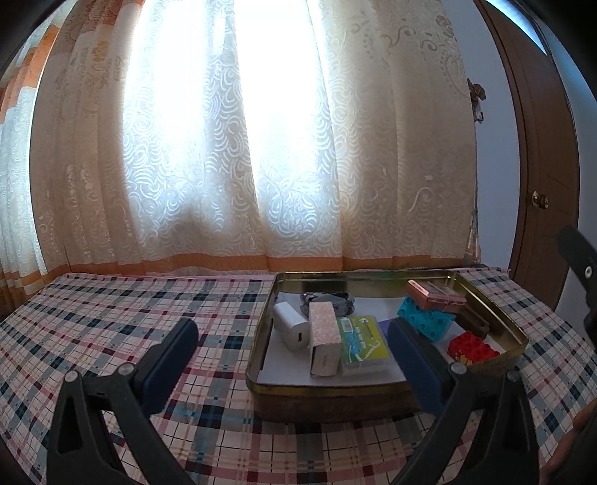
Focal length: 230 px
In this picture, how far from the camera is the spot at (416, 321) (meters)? That's 0.222 meters.
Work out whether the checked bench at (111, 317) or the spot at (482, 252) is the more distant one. The spot at (482, 252) is the more distant one.
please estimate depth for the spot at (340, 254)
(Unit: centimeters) About 43.3 centimeters.
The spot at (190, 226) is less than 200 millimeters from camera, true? no
